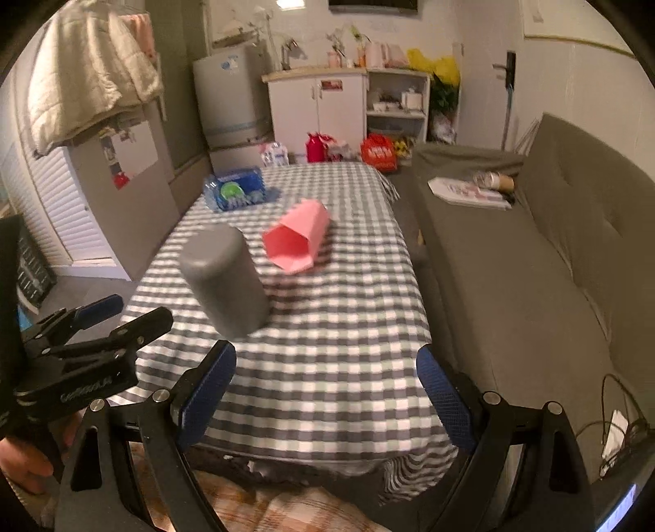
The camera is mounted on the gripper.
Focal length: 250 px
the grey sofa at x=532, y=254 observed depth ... 61.3 cm
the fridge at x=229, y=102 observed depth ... 145.6 cm
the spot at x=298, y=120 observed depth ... 165.8 cm
